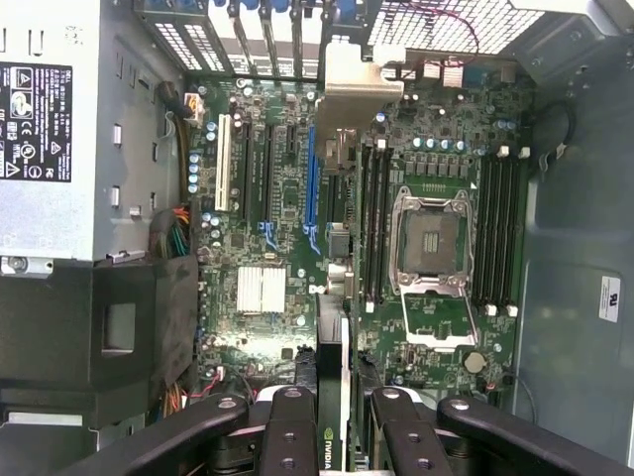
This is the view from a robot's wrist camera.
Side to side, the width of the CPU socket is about 7.9 centimetres.
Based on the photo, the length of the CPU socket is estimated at 13.7 centimetres.
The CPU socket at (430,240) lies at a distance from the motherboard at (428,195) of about 4.2 centimetres.
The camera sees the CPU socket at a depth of 37.0 centimetres.
